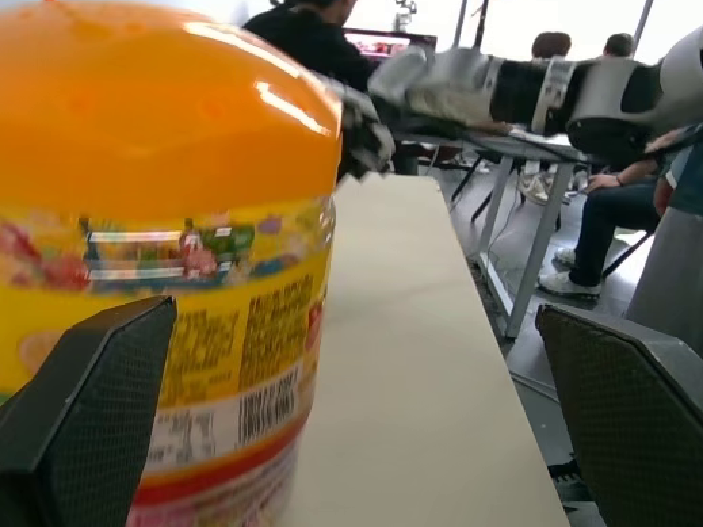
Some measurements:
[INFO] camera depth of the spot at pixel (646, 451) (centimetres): 7
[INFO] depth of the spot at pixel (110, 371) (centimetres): 7
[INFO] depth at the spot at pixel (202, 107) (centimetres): 12
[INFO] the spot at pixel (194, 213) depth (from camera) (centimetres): 12
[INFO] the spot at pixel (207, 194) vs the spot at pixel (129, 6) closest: spot at pixel (207, 194)
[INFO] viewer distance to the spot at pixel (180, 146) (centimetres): 11
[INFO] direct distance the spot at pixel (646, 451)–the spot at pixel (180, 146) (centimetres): 10
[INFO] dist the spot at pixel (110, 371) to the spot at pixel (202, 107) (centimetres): 7
